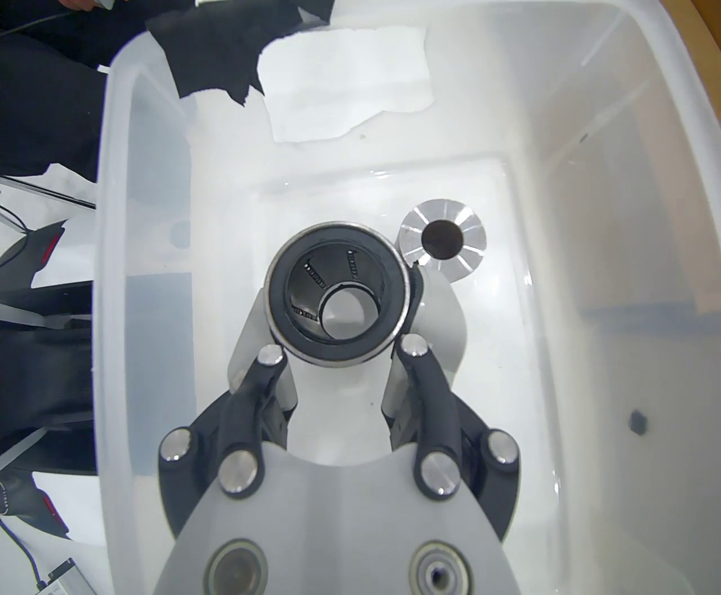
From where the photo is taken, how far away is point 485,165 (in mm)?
172

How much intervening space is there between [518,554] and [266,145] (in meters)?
0.274

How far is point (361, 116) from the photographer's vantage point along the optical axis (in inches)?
5.19

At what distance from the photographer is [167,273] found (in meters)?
0.108

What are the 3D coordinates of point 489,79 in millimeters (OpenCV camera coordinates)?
(62, -94, 117)

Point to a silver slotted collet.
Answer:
[442,236]

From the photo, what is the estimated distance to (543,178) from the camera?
0.148 m

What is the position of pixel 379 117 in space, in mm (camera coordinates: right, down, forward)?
(13, -85, 134)

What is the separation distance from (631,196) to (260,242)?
187 millimetres

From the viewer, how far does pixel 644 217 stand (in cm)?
9.0

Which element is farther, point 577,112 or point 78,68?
point 78,68

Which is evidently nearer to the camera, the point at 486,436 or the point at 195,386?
the point at 486,436

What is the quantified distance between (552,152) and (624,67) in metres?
0.049

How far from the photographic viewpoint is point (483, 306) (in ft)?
0.531

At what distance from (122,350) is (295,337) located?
0.169 feet

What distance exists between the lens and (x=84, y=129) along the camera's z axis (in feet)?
1.036

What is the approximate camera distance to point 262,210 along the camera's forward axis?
179mm

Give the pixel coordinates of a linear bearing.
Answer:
(329, 257)

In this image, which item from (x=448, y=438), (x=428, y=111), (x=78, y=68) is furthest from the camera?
(x=78, y=68)
